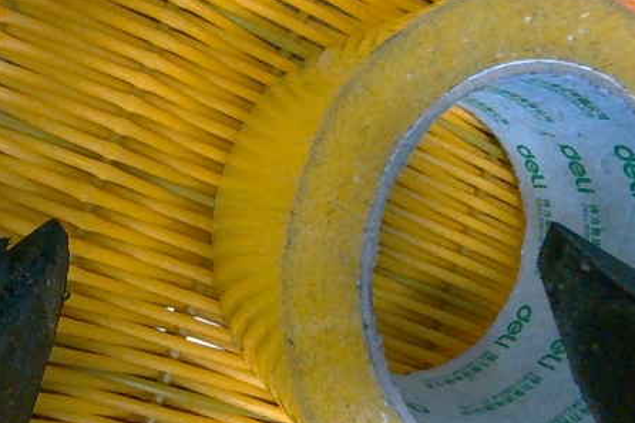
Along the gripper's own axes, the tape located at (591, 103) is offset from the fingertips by 6.3 cm right, 1.4 cm up and 2.8 cm forward.
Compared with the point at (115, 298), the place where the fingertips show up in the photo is higher.
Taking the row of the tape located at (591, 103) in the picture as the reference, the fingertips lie below it.
